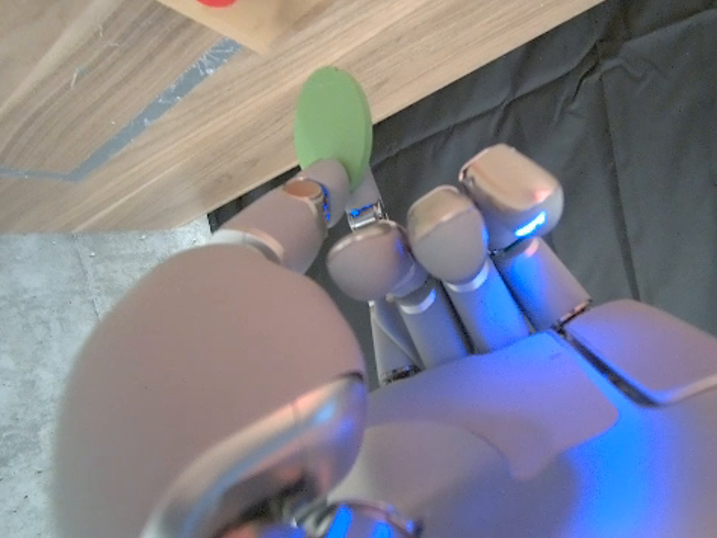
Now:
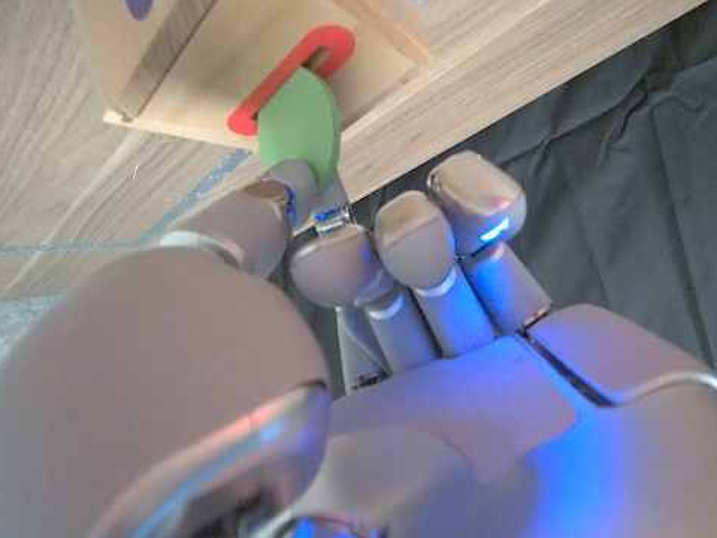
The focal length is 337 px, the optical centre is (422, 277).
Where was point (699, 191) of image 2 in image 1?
[637, 154]
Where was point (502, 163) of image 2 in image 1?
[466, 122]
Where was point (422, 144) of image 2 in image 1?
[388, 93]
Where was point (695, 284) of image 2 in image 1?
[630, 240]
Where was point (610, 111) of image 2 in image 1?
[565, 74]
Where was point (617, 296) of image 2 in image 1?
[565, 251]
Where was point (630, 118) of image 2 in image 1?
[582, 83]
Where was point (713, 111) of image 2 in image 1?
[652, 80]
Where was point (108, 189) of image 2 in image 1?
[39, 98]
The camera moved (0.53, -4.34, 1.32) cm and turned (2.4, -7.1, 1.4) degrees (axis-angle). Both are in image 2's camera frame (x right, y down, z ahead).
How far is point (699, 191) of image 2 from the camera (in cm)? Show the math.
In image 1: (637, 154)
Lens distortion: small, but non-square pixels can throw off triangulation
Estimated depth ≈ 38.7 cm
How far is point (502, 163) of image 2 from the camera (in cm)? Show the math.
In image 1: (466, 122)
Lens distortion: small, but non-square pixels can throw off triangulation
Estimated depth ≈ 47.4 cm
